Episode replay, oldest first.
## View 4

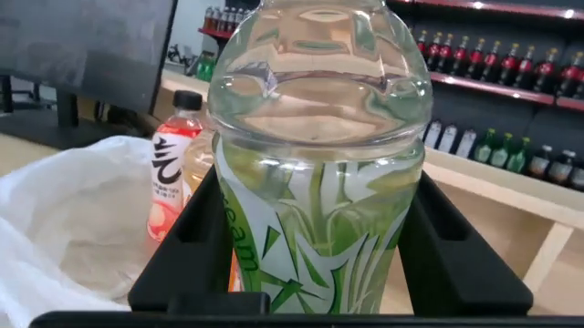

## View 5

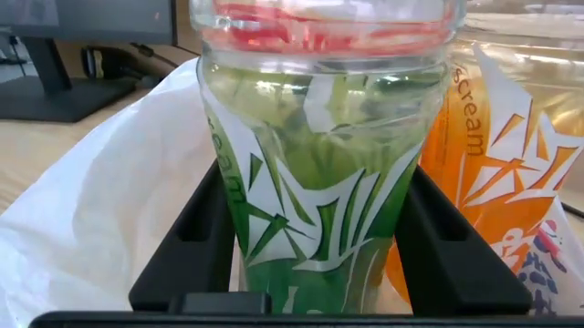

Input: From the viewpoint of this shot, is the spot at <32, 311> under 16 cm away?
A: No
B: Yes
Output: B
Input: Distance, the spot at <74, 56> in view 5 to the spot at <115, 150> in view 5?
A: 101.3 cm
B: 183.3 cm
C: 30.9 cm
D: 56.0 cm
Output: D
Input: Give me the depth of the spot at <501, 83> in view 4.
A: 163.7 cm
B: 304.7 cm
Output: A
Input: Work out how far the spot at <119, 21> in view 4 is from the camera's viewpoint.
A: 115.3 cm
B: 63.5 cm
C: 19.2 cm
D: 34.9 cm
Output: B
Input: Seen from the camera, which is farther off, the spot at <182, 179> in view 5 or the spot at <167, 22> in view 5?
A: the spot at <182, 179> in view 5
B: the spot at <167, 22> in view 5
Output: B
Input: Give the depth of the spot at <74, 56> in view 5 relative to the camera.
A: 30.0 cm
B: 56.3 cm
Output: B
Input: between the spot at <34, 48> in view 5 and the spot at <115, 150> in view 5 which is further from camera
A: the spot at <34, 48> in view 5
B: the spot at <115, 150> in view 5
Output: A
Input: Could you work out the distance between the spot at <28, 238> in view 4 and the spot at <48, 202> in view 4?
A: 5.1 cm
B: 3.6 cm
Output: A
